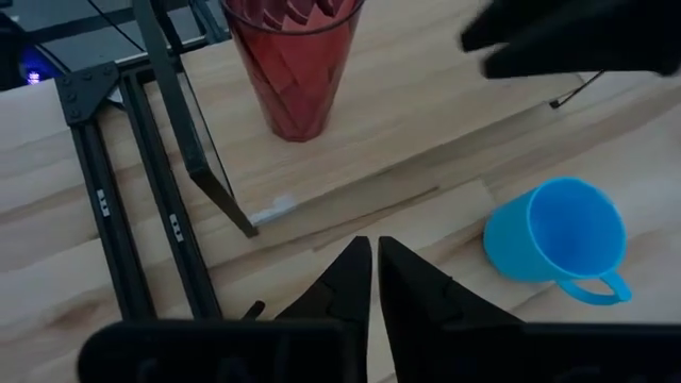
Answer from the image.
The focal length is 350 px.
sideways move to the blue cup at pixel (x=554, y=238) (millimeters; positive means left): -206
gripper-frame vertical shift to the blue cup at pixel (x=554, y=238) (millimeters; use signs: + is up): -106
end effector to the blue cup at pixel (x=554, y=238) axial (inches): 8.6
